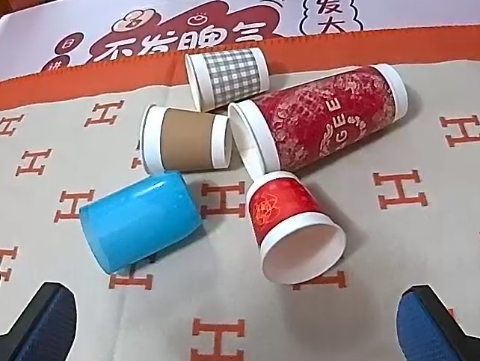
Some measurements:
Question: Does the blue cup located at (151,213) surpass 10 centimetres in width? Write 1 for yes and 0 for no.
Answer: 0

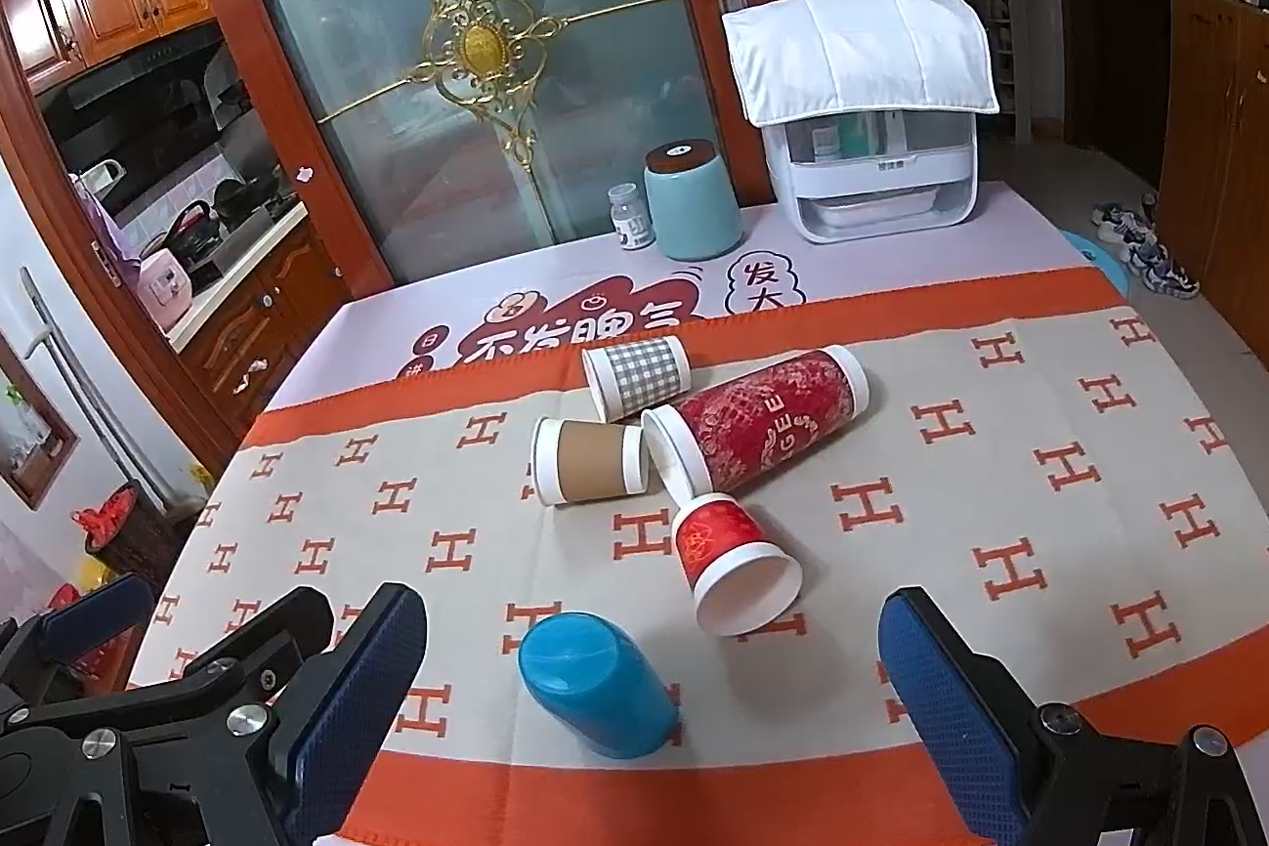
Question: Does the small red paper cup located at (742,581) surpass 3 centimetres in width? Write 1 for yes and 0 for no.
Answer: 1

